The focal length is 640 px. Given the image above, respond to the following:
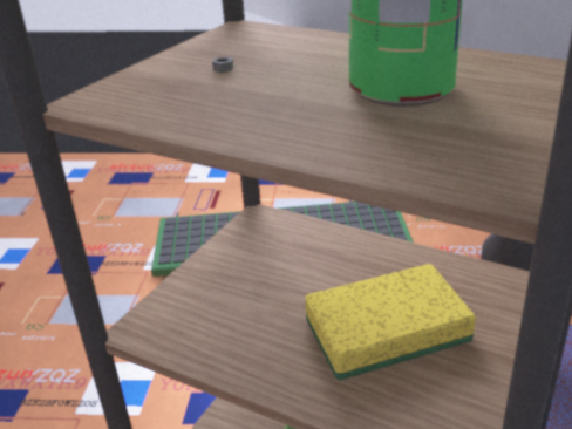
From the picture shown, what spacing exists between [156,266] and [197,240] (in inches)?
2.79

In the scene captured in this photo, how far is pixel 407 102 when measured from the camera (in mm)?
366

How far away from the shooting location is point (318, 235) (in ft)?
1.934

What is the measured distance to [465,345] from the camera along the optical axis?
1.504 feet

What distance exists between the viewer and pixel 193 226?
93.9 centimetres

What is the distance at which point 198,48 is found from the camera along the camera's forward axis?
48.3 centimetres

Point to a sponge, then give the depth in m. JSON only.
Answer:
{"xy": [387, 320], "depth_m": 0.450}

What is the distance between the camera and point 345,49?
0.466m

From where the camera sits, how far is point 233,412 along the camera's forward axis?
0.656 meters

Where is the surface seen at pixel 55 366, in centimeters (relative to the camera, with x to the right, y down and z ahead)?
(-25.7, 17.0, 74.3)

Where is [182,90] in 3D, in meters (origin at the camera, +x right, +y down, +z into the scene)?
(-0.065, -0.079, 0.410)

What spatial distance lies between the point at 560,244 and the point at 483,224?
3.5cm

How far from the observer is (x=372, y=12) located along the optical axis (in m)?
0.347

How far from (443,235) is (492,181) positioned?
63.5 centimetres
